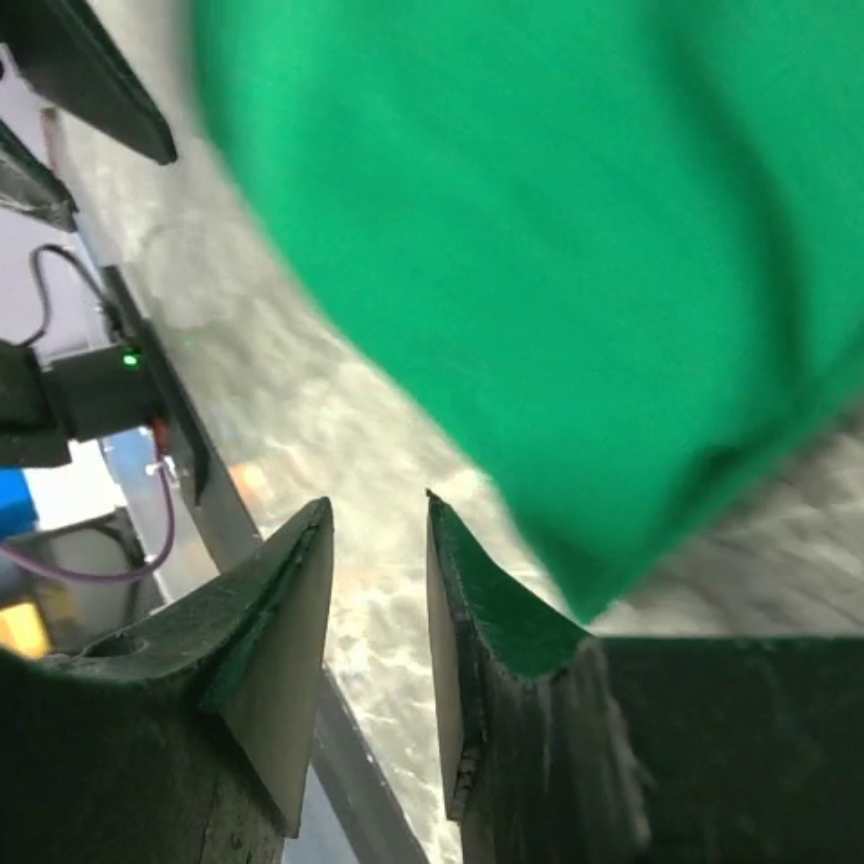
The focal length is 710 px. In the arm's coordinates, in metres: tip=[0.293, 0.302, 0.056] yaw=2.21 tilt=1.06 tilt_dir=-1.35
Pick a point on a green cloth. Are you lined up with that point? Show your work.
Green cloth: pixel (634, 234)
Spot straight below the gripper: (513, 467)
Error right in the picture: about 0.024 m
Error up in the picture: about 0.059 m
Picture right, in the arm's axes = (cos(yaw), sin(yaw)) = (cos(2.21), sin(2.21)) = (-0.597, 0.803)
Picture up, in the arm's axes = (-sin(yaw), cos(yaw)) = (-0.803, -0.597)
Move = error right * picture right + error up * picture up = 0.024 * (-0.597, 0.803) + 0.059 * (-0.803, -0.597) = (-0.062, -0.016) m
Target = tip + move = (0.293, 0.302) + (-0.062, -0.016) = (0.231, 0.286) m
Distance to move = sqrt((-0.062)^2 + (-0.016)^2) = 0.064 m
Lined up (within 0.02 m)? 0.064 >= 0.02, so no
